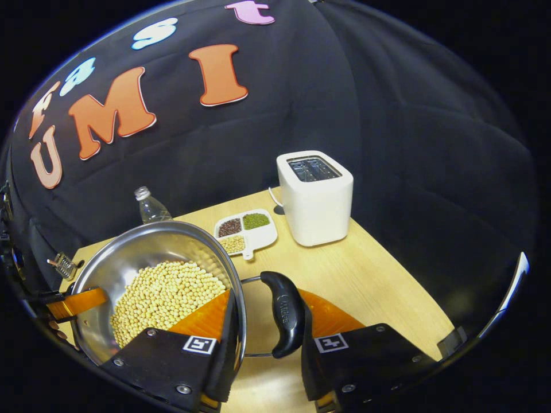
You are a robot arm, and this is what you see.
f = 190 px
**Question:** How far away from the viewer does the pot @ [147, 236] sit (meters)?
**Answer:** 0.202 meters

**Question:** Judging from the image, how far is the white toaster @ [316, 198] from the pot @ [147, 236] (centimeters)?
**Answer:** 27.1 centimeters

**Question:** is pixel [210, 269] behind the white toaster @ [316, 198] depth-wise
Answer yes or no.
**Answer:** no

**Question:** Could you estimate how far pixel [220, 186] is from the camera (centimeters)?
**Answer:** 67.7 centimeters

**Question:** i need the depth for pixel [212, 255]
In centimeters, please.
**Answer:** 17.4 centimeters

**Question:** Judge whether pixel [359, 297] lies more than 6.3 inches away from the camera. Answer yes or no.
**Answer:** yes

